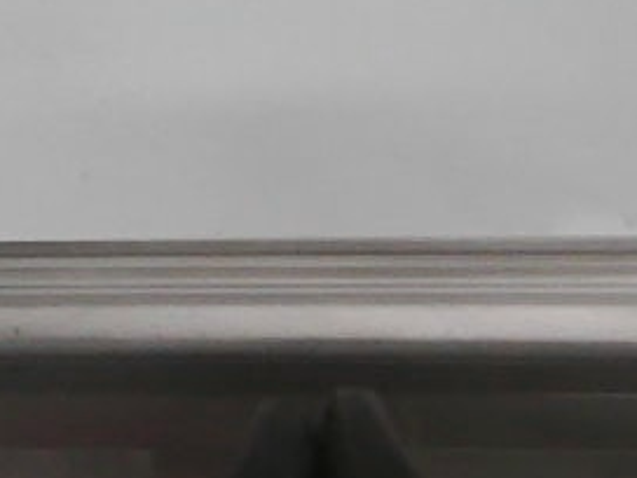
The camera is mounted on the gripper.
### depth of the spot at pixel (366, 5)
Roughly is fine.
Around 19 centimeters.

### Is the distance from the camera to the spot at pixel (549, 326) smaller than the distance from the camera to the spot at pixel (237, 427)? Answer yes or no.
Yes.

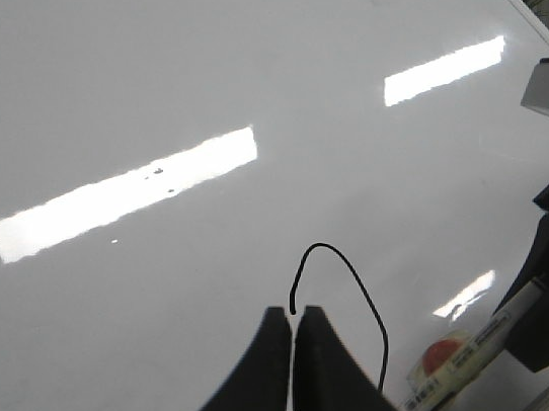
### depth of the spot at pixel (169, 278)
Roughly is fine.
Around 29 centimeters.

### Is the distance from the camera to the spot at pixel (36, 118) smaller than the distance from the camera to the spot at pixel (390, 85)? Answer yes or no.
Yes.

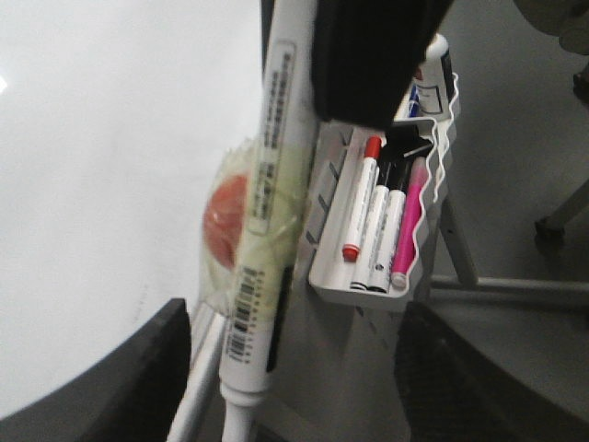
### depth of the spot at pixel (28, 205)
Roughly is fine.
Around 21 centimeters.

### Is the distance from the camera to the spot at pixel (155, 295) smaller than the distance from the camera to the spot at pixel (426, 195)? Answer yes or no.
Yes.

